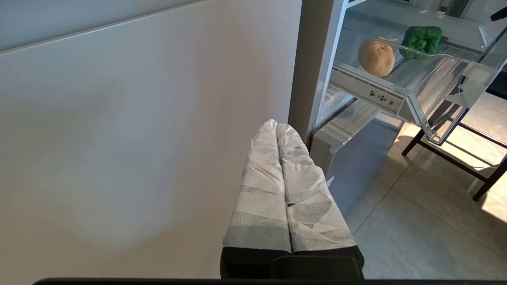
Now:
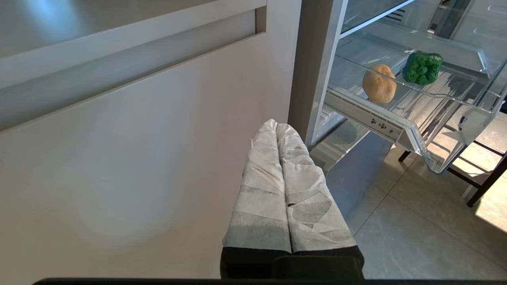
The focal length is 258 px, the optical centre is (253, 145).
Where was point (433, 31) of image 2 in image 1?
[444, 12]
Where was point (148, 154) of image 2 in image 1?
[135, 118]
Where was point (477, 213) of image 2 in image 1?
[483, 207]
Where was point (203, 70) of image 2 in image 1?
[197, 21]
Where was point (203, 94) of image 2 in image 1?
[198, 52]
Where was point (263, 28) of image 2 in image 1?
out of view
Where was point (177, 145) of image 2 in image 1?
[168, 111]
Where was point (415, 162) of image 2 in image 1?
[419, 156]
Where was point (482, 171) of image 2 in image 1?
[488, 165]
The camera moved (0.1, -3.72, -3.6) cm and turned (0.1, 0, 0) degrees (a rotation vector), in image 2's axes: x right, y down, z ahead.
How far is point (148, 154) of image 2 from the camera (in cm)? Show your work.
Same point in image 1: (135, 118)
Lens distortion: small
Without the rotation = (135, 118) rotated by (-0.1, 0, 0) degrees = (135, 118)
Shift in y = 118 - 154 = -36 px
Pixels from centre = 118 - 145 = -27 px
Depth = (focal length × move down - pixels from centre × move ahead) / shift = (258 × (-3.72) - (-27) × (-3.6)) / (-36) = (-959.76 - 97.2) / (-36) = -1056.96 / (-36) = 29.4 cm
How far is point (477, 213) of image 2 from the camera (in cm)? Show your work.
Same point in image 1: (483, 207)
Lens distortion: small
Without the rotation = (483, 207) rotated by (-0.1, 0, 0) degrees = (483, 207)
Shift in x = 483 - 477 = 6 px, too small to triangulate
Estimated depth ≈ 133.0 cm
